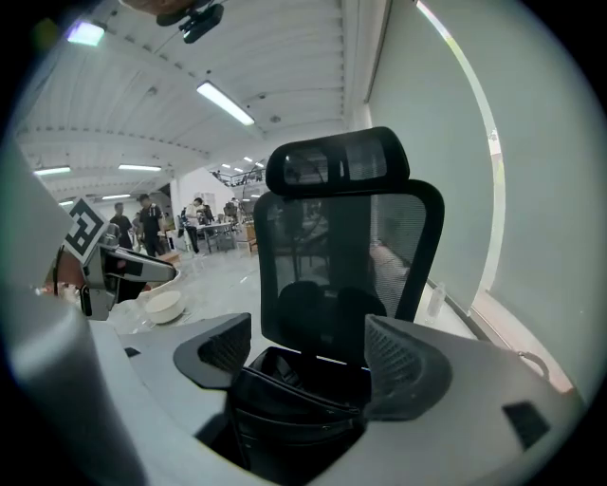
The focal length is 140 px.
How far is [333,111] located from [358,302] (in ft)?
11.463

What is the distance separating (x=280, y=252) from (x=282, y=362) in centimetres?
38.3

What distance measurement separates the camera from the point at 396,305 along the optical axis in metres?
0.303

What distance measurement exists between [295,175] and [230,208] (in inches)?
192.54

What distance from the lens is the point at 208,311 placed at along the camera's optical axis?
1.485 meters

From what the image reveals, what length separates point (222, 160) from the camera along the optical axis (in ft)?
11.804

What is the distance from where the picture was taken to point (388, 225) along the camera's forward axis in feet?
1.045

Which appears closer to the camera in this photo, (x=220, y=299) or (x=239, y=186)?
(x=220, y=299)

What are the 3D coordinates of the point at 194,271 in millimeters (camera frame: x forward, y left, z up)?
(2652, 2417, -590)

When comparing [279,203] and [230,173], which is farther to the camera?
[230,173]

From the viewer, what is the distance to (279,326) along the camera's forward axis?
43.1 cm

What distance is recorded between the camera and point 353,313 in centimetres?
34.7

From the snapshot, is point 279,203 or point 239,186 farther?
point 239,186

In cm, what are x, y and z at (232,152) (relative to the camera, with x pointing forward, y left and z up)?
(340.5, 206.9, 261.5)

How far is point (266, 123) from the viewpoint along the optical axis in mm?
2593

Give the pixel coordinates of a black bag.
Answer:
(290, 403)

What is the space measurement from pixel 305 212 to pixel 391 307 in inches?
13.25

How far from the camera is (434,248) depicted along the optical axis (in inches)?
10.36
